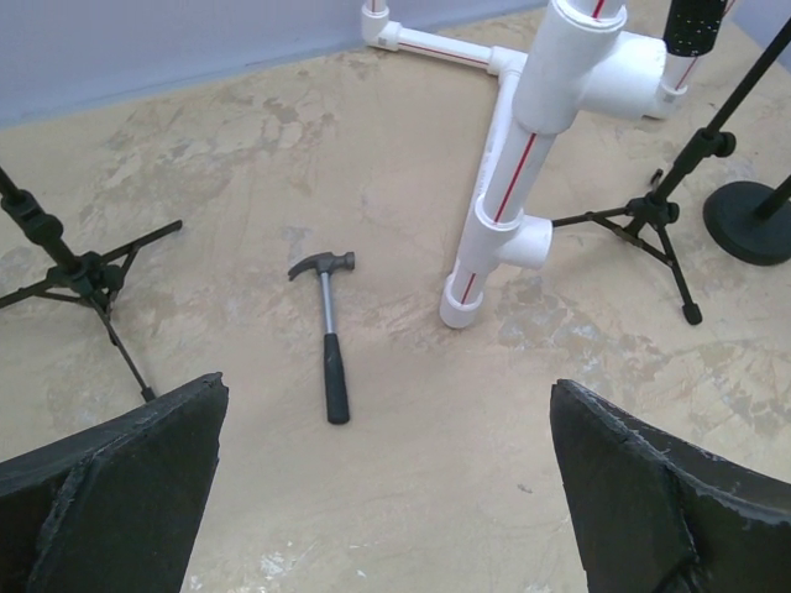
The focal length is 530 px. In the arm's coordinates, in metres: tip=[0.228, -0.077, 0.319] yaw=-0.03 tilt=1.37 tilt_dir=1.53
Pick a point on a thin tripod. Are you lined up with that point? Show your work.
Thin tripod: pixel (87, 272)
Going straight down, the gripper lands at: (368, 531)
Offset right in the image ≈ -0.233 m
Offset up in the image ≈ 0.177 m
Image right, in the arm's axes = (cos(yaw), sin(yaw)) = (cos(-0.03), sin(-0.03)) = (1.000, -0.030)
Image up, in the arm's axes = (-sin(yaw), cos(yaw)) = (0.030, 1.000)
Move = offset right × image right + offset up × image up = -0.233 × (1.000, -0.030) + 0.177 × (0.030, 1.000) = (-0.228, 0.184) m
Target = tip + move = (0.228, -0.077) + (-0.228, 0.184) = (0.000, 0.107) m
Length of the move = √((-0.228)² + 0.184²) = 0.293 m
Lined up (within 0.02 m)? 0.293 ≥ 0.02, so no
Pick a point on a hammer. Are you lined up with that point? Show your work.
Hammer: pixel (323, 262)
Going straight down, the gripper lands at: (368, 531)
Offset right in the image ≈ -0.055 m
Offset up in the image ≈ 0.235 m
Image right, in the arm's axes = (cos(yaw), sin(yaw)) = (cos(-0.03), sin(-0.03)) = (1.000, -0.030)
Image up, in the arm's axes = (-sin(yaw), cos(yaw)) = (0.030, 1.000)
Move = offset right × image right + offset up × image up = -0.055 × (1.000, -0.030) + 0.235 × (0.030, 1.000) = (-0.048, 0.237) m
Target = tip + move = (0.228, -0.077) + (-0.048, 0.237) = (0.180, 0.160) m
Length of the move = √((-0.048)² + 0.237²) = 0.242 m
Lined up (within 0.02 m)? 0.242 ≥ 0.02, so no
